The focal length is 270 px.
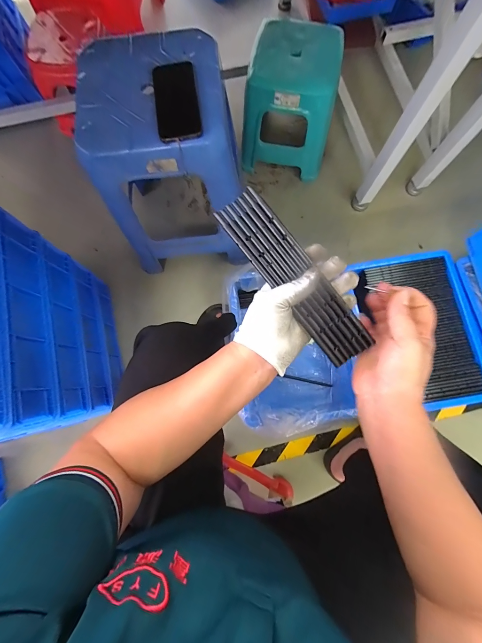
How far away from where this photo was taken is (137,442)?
28.2 cm

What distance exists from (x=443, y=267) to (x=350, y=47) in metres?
0.93

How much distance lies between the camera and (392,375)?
261 mm

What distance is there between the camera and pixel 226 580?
21.8 cm

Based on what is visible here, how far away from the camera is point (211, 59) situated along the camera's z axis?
49.6 cm

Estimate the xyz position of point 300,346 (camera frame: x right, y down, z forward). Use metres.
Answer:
(0.067, 0.028, 0.301)

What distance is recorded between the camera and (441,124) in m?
0.77

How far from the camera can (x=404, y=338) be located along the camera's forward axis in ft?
0.85

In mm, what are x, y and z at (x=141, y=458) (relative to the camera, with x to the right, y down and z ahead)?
(-104, 143, 281)

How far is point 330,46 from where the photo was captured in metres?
0.69

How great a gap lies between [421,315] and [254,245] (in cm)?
19.3

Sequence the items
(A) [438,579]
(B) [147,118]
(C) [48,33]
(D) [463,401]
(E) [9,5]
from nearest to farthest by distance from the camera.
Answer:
(A) [438,579]
(B) [147,118]
(D) [463,401]
(C) [48,33]
(E) [9,5]

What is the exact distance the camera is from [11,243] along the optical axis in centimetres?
48.2

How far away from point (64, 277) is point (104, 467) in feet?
1.66

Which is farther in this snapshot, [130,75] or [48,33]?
[48,33]

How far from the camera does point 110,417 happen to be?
302 mm

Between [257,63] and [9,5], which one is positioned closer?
[257,63]

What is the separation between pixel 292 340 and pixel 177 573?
0.22 meters

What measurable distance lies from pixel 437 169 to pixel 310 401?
78.3 cm

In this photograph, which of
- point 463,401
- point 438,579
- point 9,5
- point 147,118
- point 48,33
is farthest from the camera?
point 9,5

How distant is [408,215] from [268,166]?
50.3 centimetres

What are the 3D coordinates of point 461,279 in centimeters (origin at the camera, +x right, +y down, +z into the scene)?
(60.7, -11.5, 74.3)

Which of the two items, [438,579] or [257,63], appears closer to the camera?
[438,579]
